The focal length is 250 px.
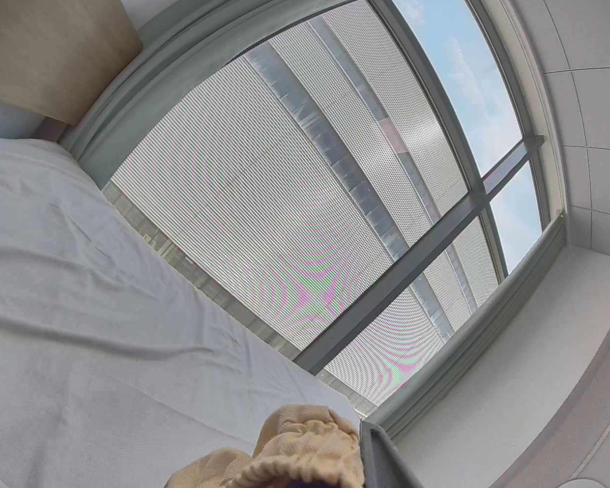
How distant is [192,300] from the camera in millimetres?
911

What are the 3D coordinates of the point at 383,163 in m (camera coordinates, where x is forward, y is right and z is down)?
(1.374, 0.420, -0.457)

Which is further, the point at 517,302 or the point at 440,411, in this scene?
the point at 517,302

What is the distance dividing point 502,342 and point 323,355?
157.8 cm

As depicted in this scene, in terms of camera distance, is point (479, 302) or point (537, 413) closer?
point (537, 413)

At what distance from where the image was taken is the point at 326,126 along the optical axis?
4.067 feet

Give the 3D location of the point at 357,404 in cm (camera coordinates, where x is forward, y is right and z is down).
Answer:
(153.4, 34.3, 112.2)

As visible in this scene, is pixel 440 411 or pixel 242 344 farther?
pixel 440 411

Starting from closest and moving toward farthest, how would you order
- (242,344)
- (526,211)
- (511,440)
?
(242,344) → (511,440) → (526,211)

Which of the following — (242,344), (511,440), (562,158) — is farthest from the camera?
(562,158)

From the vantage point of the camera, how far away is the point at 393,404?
1.482 meters

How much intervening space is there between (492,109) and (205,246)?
2119mm

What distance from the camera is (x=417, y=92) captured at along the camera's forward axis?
4.413 feet

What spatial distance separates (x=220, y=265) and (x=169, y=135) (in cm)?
62.2

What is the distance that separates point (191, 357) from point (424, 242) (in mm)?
1410

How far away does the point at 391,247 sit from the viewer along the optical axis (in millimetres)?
1499

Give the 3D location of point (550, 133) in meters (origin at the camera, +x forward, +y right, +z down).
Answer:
(1.418, 1.872, -0.997)

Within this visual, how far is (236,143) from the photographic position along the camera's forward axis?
113.1cm

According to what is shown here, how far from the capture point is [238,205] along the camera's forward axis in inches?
46.72

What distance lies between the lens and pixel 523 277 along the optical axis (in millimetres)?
1631

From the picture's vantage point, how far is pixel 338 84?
121.4 centimetres

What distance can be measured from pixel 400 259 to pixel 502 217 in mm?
1041

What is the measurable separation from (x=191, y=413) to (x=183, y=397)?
41mm
